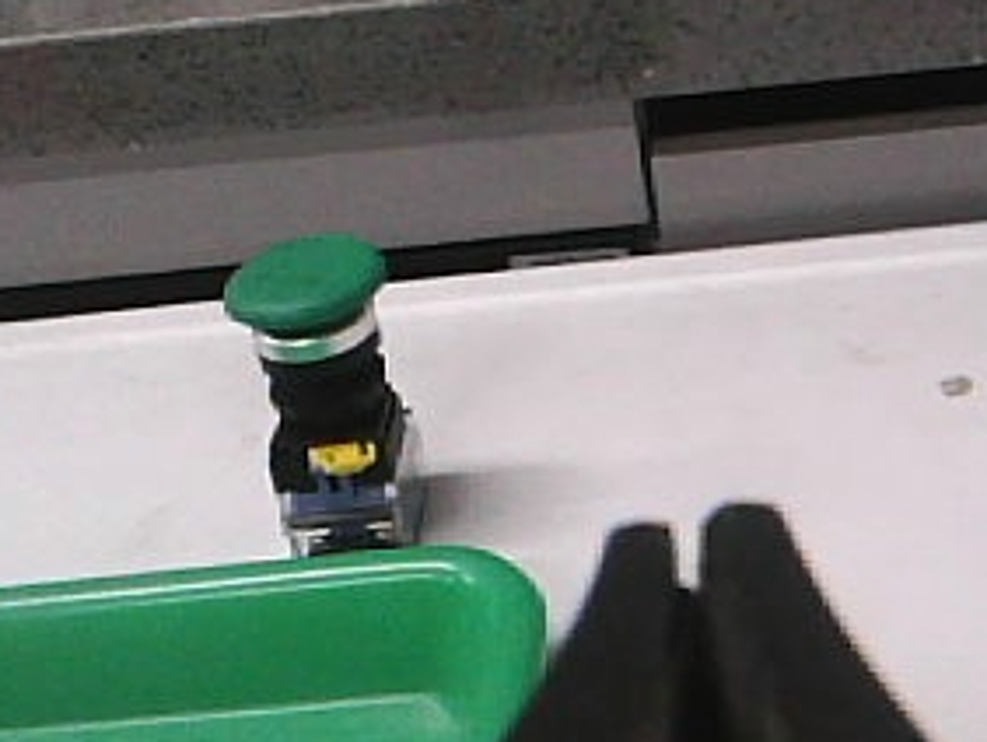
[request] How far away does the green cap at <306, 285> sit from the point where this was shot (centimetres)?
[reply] 40.2 centimetres
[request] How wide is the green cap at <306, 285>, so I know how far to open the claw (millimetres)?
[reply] 35 millimetres
